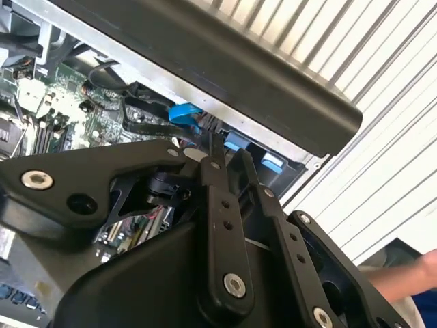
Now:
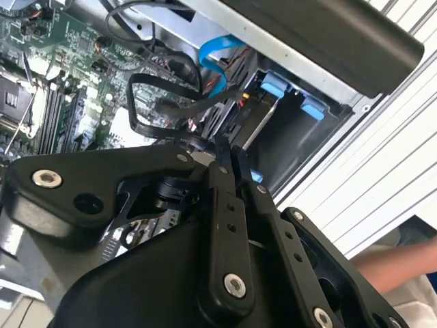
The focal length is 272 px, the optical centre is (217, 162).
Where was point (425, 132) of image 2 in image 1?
[394, 166]
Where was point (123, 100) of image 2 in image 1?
[110, 136]
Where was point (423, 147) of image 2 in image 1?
[394, 180]
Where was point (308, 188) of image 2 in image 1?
hidden
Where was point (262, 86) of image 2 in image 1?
[225, 144]
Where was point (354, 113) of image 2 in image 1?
[307, 169]
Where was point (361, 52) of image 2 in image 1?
[308, 120]
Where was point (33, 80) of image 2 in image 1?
[24, 117]
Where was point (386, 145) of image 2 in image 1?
[359, 177]
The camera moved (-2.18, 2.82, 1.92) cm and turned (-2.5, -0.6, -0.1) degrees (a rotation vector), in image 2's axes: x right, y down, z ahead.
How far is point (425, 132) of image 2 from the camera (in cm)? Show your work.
Same point in image 1: (394, 166)
Lens distortion: small
With the camera's turn undone = (394, 166) rotated by (2.5, 0.6, 0.1) degrees = (398, 154)
Parallax in x = 398 − 425 = -27 px
Pixels from centre = 398 − 217 = 181 px
Depth = (focal length × move right − pixels from centre × move ahead) ÷ parallax = (272 × (-2.18) − 181 × 1.92) ÷ (-27) = (-592.96 − 347.52) ÷ (-27) = -940.48 ÷ (-27) = 34.8 cm
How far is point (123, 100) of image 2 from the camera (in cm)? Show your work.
Same point in image 1: (110, 136)
Lens distortion: small
With the camera's turn undone = (110, 136) rotated by (2.5, 0.6, 0.1) degrees = (113, 124)
Parallax in y = 124 − 100 = 24 px
Pixels from centre = 124 − 162 = -38 px
Depth = (focal length × move down − pixels from centre × move ahead) ÷ parallax = (272 × 2.82 − (-38) × 1.92) ÷ 24 = (767.04 − (-72.96)) ÷ 24 = 840 ÷ 24 = 35.0 cm
